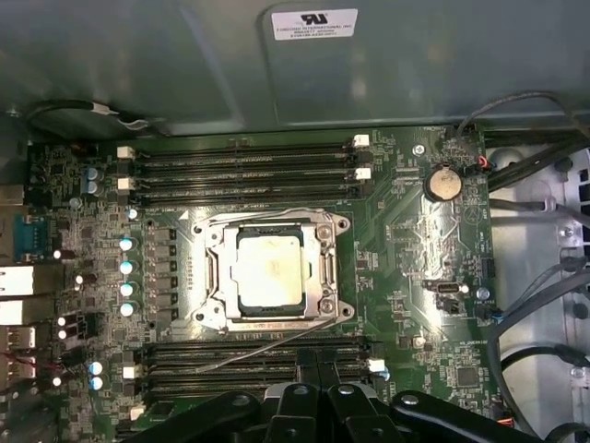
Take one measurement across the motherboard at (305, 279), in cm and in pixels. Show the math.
Real size ≈ 28.5 cm
Opposite edges: (53, 294), (493, 268)
Apparent size = √((493 − 53)² + (294 − 268)²) = 441 px
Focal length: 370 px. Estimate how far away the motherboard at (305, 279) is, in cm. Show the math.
Depth = focal length × real size / apparent size = 370 × 28.5 / 441 = 23.9 cm
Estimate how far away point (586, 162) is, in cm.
23.4
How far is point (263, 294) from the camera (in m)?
0.228
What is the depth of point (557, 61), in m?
0.166
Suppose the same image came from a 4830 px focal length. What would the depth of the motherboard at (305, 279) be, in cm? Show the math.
Depth = focal length × real size / apparent size = 4830 × 28.5 / 441 = 312.1 cm
